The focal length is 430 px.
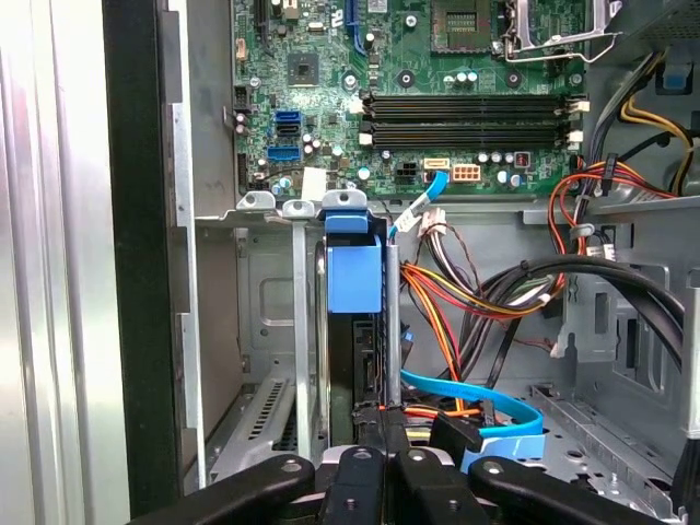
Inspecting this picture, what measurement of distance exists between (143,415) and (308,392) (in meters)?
0.062

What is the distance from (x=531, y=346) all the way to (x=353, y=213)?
227 millimetres

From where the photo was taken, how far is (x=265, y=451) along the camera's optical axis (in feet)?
0.688

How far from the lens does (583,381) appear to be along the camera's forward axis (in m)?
0.311

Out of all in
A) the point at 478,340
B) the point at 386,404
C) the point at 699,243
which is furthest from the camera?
the point at 478,340

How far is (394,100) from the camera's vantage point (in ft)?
0.970

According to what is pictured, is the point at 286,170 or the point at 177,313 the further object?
the point at 286,170

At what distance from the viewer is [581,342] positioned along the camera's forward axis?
272mm

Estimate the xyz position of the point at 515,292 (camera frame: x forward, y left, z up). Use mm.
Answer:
(279, -107, -16)

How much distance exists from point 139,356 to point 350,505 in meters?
0.102

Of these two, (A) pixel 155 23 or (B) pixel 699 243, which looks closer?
(A) pixel 155 23

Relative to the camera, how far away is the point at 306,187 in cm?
25.3

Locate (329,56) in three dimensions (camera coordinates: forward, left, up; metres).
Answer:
(0.299, 0.014, 0.147)

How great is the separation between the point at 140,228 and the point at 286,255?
0.572 ft

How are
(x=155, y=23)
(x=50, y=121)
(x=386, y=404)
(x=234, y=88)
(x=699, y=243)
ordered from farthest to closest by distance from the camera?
1. (x=50, y=121)
2. (x=234, y=88)
3. (x=699, y=243)
4. (x=386, y=404)
5. (x=155, y=23)

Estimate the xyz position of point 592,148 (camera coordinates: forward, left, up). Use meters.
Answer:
(0.298, -0.168, 0.083)

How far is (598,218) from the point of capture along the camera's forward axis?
282 mm

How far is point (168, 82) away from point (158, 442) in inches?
5.14

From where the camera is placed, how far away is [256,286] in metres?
0.325

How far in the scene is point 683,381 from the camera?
0.566ft

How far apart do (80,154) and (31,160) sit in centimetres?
3.7

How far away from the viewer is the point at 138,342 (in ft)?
0.508

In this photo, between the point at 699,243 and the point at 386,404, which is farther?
the point at 699,243
